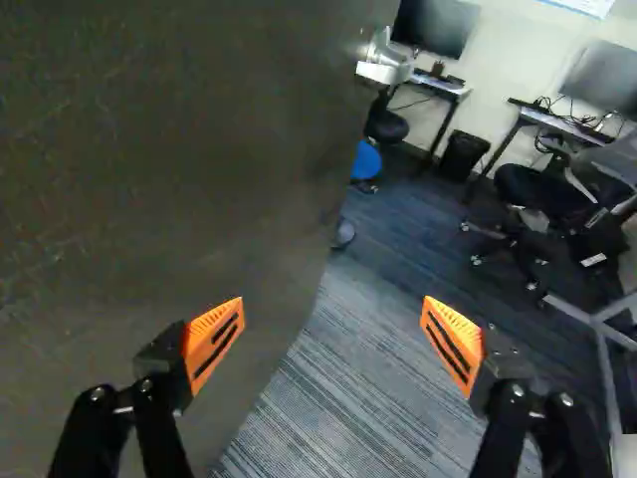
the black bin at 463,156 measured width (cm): 31
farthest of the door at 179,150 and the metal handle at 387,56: metal handle
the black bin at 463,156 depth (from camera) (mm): 2308
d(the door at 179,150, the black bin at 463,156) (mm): 2705
